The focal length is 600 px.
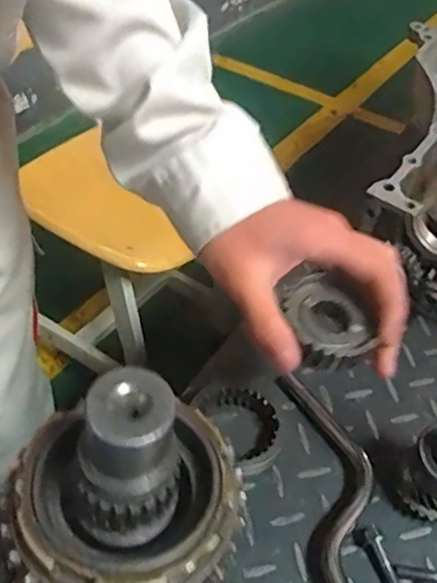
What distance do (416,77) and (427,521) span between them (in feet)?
6.653

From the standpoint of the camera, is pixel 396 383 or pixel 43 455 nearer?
pixel 43 455

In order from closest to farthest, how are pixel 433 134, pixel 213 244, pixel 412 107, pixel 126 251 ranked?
pixel 213 244
pixel 433 134
pixel 126 251
pixel 412 107

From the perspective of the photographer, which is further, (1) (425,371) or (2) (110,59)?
(1) (425,371)

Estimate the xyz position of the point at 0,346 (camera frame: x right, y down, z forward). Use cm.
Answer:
(-20.6, 5.3, 58.1)

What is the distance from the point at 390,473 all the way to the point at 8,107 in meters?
0.427

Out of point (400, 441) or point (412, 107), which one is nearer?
point (400, 441)

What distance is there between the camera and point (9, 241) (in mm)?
554

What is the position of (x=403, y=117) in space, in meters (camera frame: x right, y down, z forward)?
(0.657, -0.619, 2.128)

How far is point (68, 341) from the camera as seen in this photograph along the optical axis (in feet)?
3.788

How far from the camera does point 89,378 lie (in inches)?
46.09

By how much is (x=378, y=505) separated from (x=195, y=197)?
0.239 m

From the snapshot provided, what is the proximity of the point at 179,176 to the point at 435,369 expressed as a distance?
27.4 centimetres

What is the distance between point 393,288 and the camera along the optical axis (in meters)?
0.328

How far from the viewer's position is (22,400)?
0.623 metres

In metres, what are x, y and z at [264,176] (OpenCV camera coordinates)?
(0.028, -0.068, 0.361)

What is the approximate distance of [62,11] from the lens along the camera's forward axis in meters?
0.347

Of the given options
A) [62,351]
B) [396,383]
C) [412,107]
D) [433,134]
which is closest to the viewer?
[396,383]

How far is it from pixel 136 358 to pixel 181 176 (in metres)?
0.712

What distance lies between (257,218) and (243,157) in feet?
0.139

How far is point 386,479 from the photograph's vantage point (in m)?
0.411

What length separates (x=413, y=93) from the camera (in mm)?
2116

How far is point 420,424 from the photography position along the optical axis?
0.452 meters
